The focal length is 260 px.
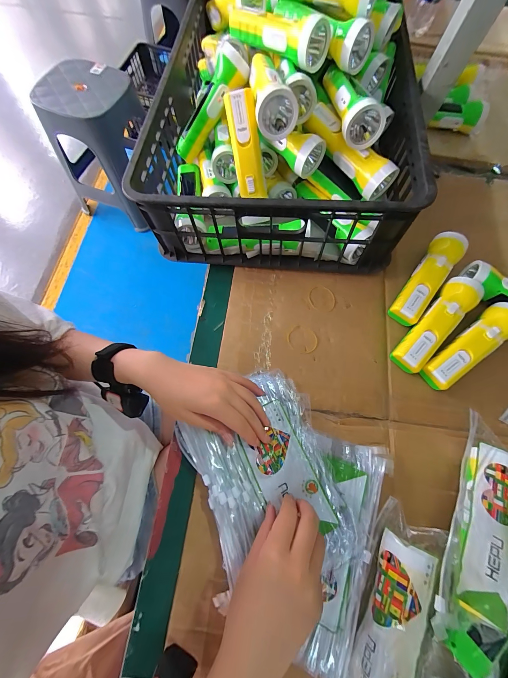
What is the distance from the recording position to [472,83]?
0.575 metres

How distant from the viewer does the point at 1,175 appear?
1434 mm

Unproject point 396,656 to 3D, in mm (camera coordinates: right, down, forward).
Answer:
(138, 308, 253)

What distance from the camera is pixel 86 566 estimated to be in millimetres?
288

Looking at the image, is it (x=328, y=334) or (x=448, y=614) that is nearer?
(x=448, y=614)

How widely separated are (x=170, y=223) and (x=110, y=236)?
1.206m

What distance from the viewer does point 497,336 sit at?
37.4 centimetres

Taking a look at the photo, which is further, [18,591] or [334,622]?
[334,622]

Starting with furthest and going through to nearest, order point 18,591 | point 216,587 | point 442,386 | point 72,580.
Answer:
point 442,386 > point 216,587 > point 72,580 > point 18,591

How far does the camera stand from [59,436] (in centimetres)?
29.5

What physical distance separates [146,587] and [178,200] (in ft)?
1.552

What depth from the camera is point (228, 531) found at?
29.7 centimetres

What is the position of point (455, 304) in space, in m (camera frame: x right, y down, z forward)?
(0.300, -0.051, 0.388)

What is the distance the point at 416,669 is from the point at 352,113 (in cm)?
62.0

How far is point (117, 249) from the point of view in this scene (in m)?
1.331

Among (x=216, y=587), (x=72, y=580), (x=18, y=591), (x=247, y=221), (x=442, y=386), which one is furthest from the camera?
(x=247, y=221)

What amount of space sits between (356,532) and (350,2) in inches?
29.32

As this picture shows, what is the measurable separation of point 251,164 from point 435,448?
0.488m

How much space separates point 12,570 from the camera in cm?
21.2

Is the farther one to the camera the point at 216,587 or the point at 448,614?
the point at 216,587

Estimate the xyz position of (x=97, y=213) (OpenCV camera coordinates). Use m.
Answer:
(-0.836, -0.668, 1.391)

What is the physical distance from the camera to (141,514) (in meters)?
0.411

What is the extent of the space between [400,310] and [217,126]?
42.9 cm
